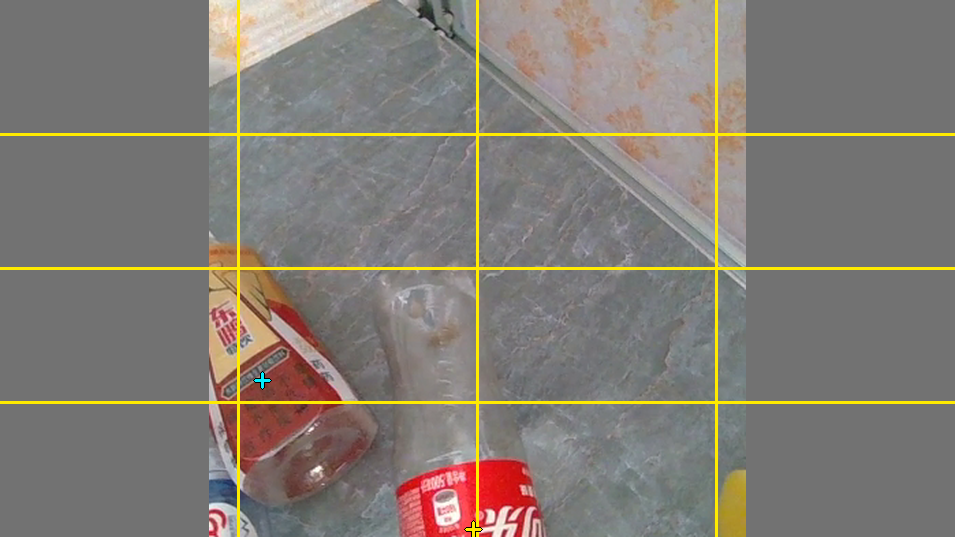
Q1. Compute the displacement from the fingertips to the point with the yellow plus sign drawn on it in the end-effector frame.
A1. Approximately 8mm to the right, 99mm down and 76mm forward.

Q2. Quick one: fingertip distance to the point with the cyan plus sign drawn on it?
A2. Distance is 180mm.

